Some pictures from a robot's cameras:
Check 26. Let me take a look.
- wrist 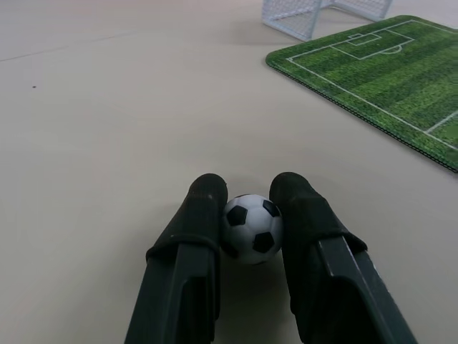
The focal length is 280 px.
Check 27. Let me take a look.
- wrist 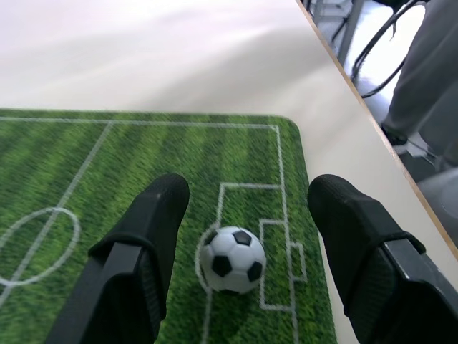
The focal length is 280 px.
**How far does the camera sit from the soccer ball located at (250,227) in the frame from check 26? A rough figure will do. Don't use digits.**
eight centimetres

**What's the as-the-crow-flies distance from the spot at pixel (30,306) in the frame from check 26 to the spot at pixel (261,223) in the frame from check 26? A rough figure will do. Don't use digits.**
seven centimetres

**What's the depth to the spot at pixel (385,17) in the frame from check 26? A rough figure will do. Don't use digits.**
twenty-nine centimetres

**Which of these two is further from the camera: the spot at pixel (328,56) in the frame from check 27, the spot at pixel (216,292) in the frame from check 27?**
the spot at pixel (328,56) in the frame from check 27

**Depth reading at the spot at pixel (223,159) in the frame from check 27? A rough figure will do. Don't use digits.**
sixteen centimetres

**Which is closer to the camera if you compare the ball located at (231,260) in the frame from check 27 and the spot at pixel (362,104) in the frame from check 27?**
the ball located at (231,260) in the frame from check 27

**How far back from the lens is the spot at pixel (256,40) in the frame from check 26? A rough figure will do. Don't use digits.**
twenty-four centimetres

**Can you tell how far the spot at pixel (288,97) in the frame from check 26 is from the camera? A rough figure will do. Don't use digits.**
seventeen centimetres

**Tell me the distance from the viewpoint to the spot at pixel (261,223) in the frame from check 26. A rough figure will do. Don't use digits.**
eight centimetres

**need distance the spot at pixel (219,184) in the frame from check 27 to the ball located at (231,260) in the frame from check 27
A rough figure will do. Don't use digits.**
five centimetres

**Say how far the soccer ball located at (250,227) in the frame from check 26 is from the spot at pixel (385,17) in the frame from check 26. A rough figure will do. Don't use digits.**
thirty-two centimetres

